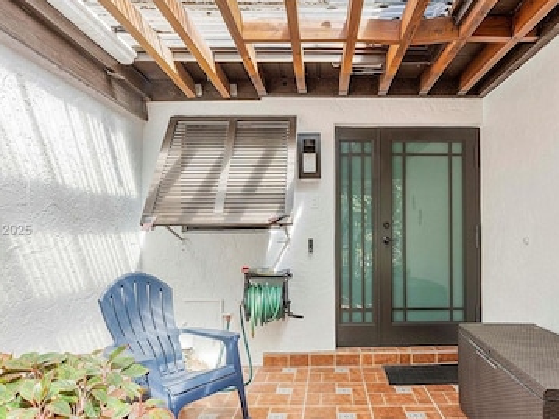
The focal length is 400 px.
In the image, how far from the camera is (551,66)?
2676 mm

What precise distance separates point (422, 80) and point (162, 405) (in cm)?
329

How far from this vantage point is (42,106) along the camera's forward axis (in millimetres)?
2838

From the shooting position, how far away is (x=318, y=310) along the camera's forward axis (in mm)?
4001

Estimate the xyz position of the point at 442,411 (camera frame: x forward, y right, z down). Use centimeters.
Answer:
(277, 121, 149)

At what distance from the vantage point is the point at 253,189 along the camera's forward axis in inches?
144

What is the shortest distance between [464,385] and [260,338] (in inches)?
79.1

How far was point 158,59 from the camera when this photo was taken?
3.08m

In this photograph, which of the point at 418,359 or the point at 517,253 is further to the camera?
the point at 418,359

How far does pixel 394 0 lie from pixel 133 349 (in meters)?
2.83

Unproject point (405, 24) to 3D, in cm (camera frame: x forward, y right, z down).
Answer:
(245, 78, -112)

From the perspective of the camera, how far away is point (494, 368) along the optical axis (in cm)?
217

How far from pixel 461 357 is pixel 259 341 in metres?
1.99

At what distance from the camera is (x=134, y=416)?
2.10 m

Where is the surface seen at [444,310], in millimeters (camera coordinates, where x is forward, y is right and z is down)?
(3948, 1725, 1053)

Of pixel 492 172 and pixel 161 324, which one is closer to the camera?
pixel 161 324

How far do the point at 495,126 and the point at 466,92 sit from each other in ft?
1.55

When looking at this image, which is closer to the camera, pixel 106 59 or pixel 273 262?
pixel 106 59

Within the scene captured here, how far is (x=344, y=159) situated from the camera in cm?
414

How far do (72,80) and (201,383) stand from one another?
232 cm

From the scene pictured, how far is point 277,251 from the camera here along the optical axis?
4.07 m
